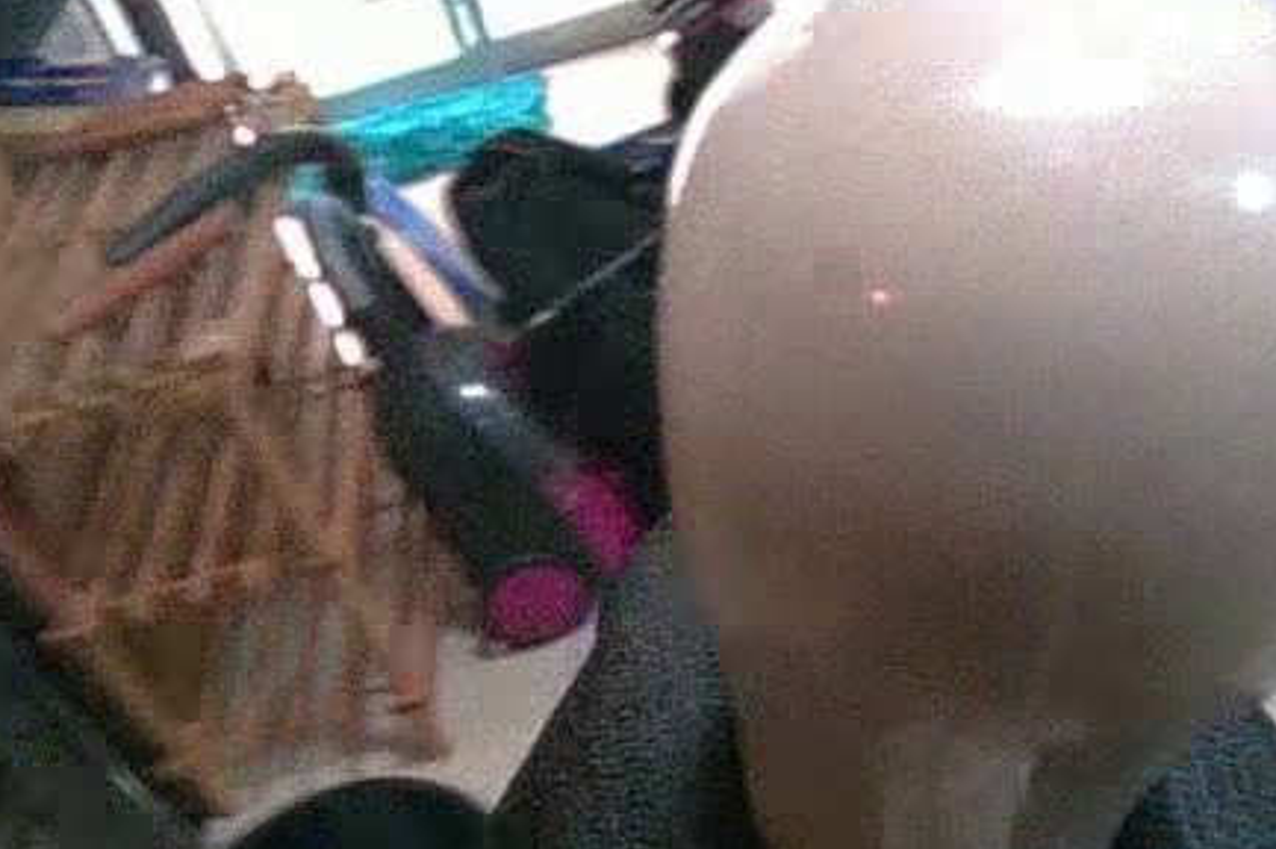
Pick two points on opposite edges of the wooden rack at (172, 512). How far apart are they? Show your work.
Actual size ≈ 60.7 cm
Opposite edges: (57, 136), (253, 776)
Size in the image = sqrt((253 - 57)^2 + (776 - 136)^2) = 669 px
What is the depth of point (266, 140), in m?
0.965
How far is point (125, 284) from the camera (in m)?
0.849
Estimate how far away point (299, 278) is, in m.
0.987
